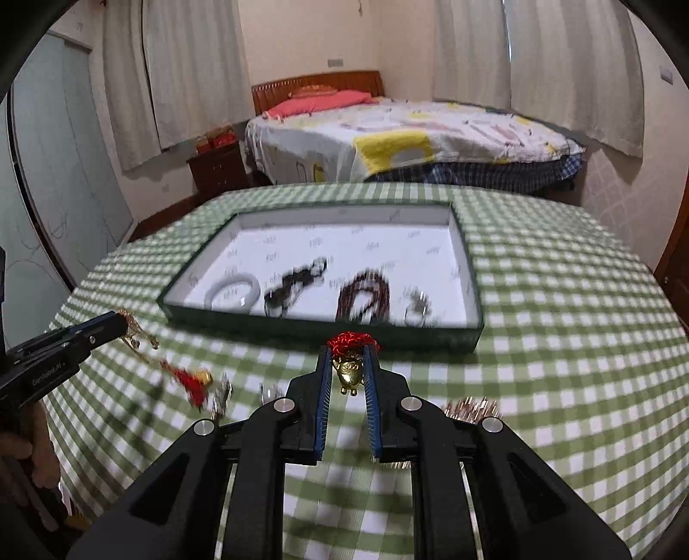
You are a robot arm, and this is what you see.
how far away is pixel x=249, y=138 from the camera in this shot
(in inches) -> About 73.6 inches from the camera.
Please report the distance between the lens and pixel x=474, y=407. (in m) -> Close to 0.161 meters.
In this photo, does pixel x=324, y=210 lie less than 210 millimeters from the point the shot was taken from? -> No
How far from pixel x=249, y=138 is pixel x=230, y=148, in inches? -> 7.8 inches
